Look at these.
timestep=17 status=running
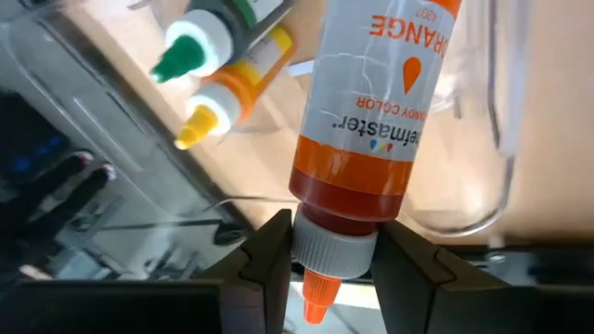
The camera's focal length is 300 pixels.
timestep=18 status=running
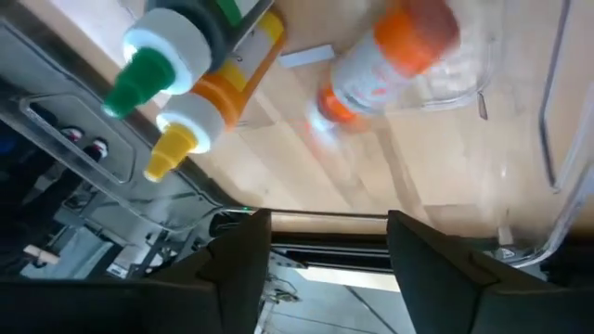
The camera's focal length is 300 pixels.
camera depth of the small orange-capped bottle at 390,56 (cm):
14.3
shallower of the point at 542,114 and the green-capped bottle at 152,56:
green-capped bottle at 152,56
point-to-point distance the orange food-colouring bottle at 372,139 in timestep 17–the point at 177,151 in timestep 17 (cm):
33.6
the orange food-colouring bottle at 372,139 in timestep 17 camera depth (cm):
7.6
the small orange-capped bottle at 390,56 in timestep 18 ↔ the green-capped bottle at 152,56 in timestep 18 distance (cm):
10.3
